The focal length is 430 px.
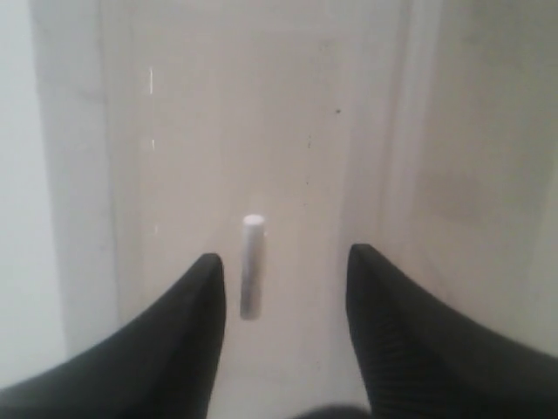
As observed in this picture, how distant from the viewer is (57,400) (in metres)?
0.054

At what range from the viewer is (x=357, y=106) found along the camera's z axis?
0.381 ft

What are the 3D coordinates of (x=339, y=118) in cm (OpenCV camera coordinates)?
(1.7, -2.0, 11.7)

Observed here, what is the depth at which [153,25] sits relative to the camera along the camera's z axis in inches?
4.26

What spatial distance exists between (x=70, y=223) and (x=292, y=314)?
2.74 inches

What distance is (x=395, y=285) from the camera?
94 millimetres

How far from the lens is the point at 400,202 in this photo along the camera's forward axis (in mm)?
118

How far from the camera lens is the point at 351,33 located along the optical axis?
11.0 cm

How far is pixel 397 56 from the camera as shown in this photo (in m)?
0.113

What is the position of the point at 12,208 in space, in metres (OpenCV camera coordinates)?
(-0.074, 0.005, 0.121)

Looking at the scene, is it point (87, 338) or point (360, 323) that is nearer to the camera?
point (360, 323)

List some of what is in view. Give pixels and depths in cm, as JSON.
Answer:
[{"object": "small white handle", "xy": [252, 266], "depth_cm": 12.2}]

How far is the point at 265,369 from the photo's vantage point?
134mm

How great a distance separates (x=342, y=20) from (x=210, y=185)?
54mm

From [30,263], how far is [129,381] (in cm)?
8.0

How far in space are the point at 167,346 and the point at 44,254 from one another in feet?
0.212
